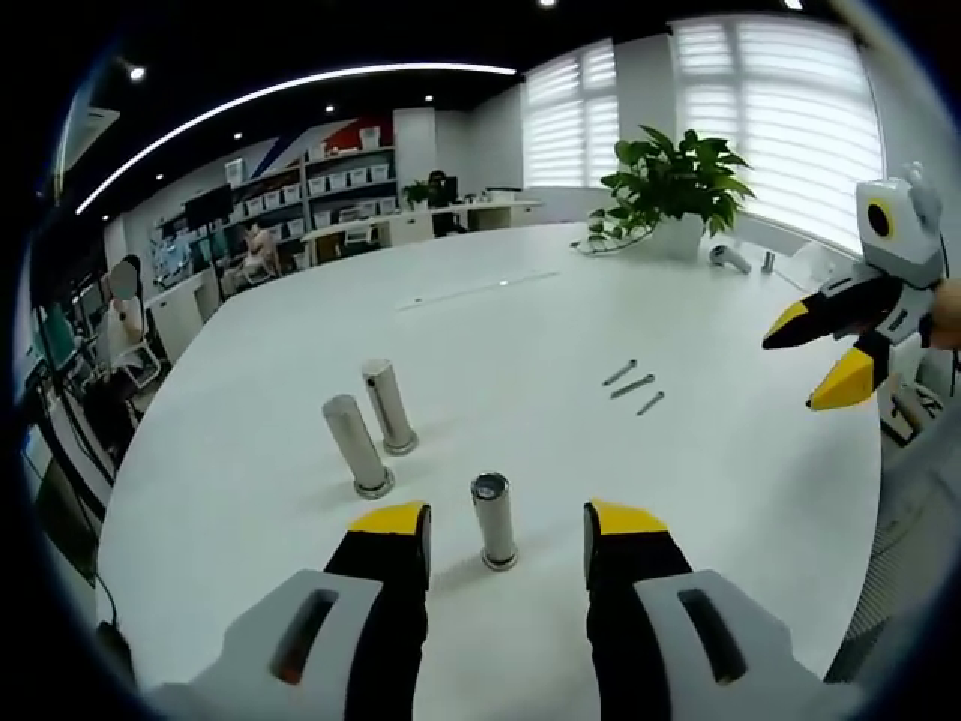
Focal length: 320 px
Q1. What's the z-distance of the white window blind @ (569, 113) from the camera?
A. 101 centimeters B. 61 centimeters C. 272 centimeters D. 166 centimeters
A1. C

